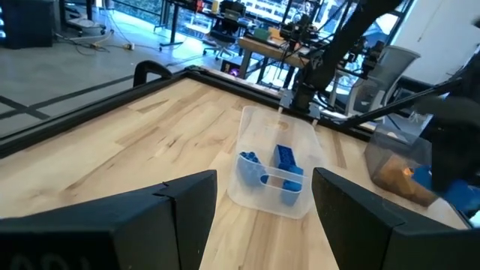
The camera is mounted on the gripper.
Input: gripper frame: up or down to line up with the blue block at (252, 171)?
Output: down
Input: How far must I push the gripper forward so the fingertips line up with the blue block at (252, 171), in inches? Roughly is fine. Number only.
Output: 7
